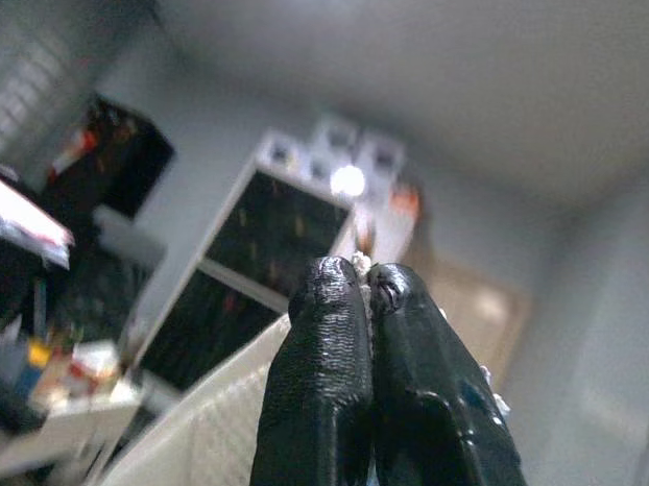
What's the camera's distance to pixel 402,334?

Depth: 68 mm.

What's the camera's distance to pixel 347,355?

Depth: 63 mm.

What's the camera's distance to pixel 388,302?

Depth: 76 mm.

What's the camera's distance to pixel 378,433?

Depth: 61 mm.

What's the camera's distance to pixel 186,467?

Depth: 109 mm.

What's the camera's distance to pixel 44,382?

Depth: 1016 mm.

